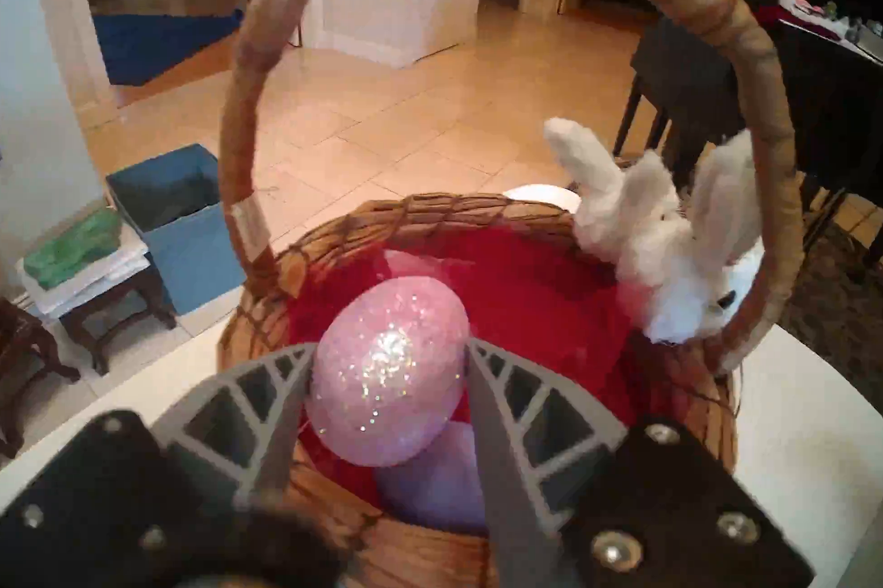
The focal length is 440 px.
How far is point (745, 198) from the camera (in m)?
0.13
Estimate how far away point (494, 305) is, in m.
0.25
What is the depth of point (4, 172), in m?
0.98
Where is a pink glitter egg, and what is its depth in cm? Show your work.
Position in the image: (388, 369)
Edges: (370, 467), (410, 276)
Size in the image = √((410 − 370)² + (467 − 276)²) = 195 px
Actual size ≈ 5.4 cm
Depth = focal length × actual size ÷ size in the image = 440 × 5.4 ÷ 195 = 12.2 cm
